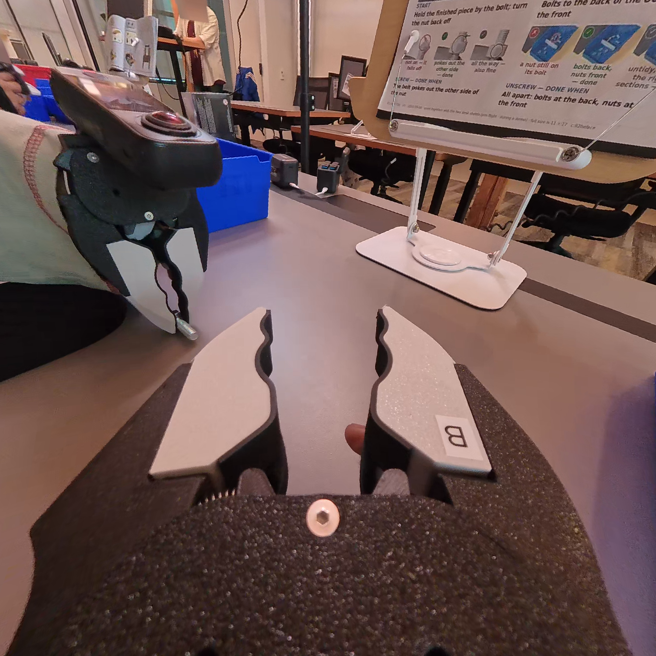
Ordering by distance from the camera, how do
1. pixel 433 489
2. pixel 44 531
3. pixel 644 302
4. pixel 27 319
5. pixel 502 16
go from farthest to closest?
pixel 644 302 > pixel 502 16 > pixel 27 319 > pixel 44 531 > pixel 433 489

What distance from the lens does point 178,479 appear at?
6.0 cm

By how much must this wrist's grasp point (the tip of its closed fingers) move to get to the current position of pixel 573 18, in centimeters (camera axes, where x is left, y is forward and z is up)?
(-21.4, 9.4, 26.0)

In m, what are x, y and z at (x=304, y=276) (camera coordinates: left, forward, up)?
(0.031, 0.365, 0.069)

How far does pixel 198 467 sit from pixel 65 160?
0.209 meters

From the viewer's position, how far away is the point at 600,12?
229 millimetres

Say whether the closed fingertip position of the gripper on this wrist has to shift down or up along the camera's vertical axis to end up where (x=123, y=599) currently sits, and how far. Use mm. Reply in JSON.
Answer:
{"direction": "down", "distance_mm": 49}

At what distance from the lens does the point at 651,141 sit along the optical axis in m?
0.228

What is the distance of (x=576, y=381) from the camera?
25.8 cm

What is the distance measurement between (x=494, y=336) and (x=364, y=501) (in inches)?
11.90

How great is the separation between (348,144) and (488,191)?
1.223 metres

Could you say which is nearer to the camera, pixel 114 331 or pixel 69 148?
pixel 69 148

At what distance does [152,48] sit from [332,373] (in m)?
1.085

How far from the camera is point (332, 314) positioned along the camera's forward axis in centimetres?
30.6

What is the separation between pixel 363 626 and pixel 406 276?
378 mm

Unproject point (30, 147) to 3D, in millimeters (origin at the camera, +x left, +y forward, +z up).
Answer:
(196, 182, 120)

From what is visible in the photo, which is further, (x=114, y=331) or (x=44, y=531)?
(x=114, y=331)

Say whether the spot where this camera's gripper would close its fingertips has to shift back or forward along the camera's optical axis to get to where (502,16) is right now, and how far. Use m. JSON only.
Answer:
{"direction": "forward", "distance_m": 0.121}

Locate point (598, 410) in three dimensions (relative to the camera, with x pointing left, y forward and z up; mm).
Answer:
(-230, 234, -70)

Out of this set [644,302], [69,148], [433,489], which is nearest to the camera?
[433,489]

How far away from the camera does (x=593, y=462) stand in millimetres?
198

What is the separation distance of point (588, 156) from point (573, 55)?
8.8 cm

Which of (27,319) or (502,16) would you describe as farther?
(502,16)

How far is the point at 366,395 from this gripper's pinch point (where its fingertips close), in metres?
0.111

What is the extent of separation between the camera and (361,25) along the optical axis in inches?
158.71

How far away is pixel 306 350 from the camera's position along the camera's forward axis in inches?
10.27

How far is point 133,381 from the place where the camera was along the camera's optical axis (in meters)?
0.220
